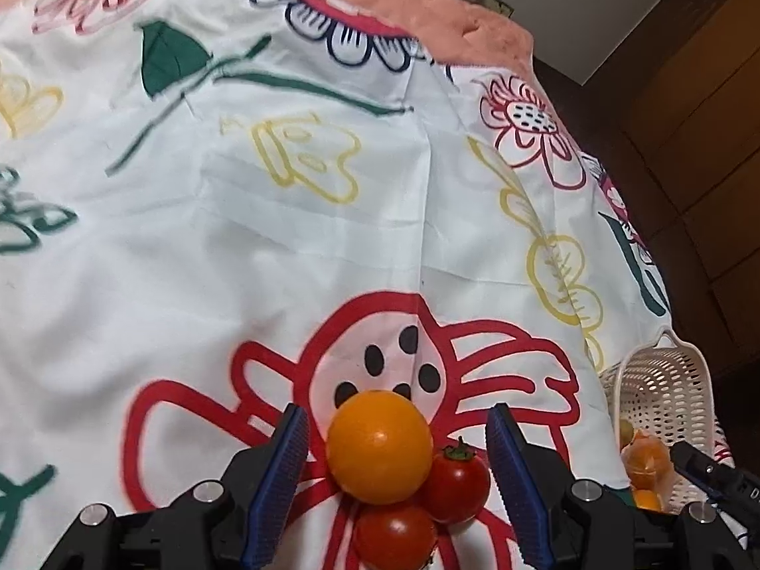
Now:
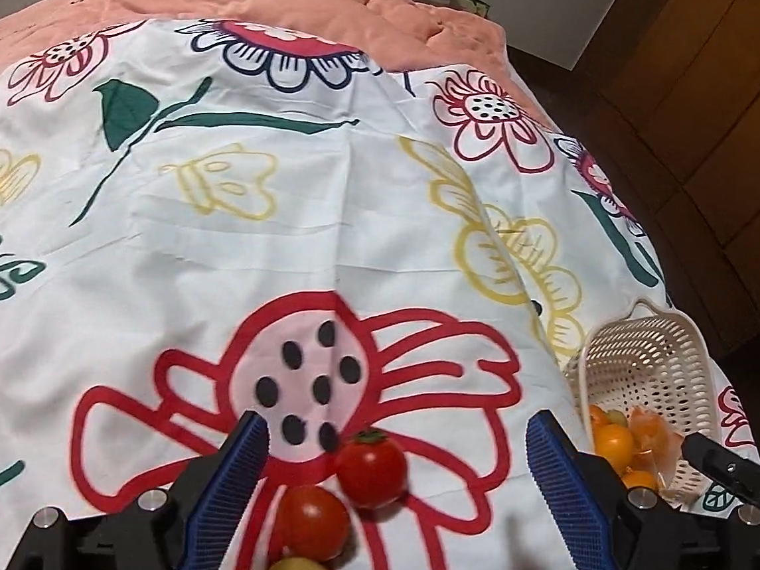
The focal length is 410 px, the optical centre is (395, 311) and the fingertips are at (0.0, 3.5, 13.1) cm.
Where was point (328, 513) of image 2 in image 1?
[413, 529]
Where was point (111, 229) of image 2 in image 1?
[173, 186]
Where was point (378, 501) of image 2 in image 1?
[459, 517]
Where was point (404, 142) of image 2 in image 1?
[471, 143]
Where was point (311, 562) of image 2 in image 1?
out of view
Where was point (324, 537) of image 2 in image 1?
[409, 553]
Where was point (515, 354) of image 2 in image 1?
[574, 374]
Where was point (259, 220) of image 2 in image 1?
[341, 204]
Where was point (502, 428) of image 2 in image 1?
[565, 445]
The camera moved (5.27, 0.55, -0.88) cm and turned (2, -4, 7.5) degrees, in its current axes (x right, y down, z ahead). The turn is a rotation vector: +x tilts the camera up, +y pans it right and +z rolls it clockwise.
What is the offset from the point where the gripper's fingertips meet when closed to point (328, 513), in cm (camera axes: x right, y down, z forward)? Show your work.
Match in image 1: (413, 529)
Lens distortion: too large to triangulate
Depth by eye: about 13.3 cm
Right of the camera: about -2.4 cm
Down from the camera: about 7.2 cm
From the fingertips = (right, down, depth) - fingertips = (-2.4, 7.2, 13.3) - (0.0, 3.5, 13.1) = (-2.4, 3.7, 0.2) cm
Between the fingers? no
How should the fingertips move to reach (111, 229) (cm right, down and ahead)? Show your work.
Match in image 1: (173, 186)
Lens distortion: too large to triangulate
Depth by eye: about 16.6 cm
Right of the camera: about -14.2 cm
Down from the camera: about -4.1 cm
From the fingertips = (right, down, depth) - fingertips = (-14.2, -4.1, 16.6) - (0.0, 3.5, 13.1) = (-14.2, -7.6, 3.5) cm
Between the fingers? no
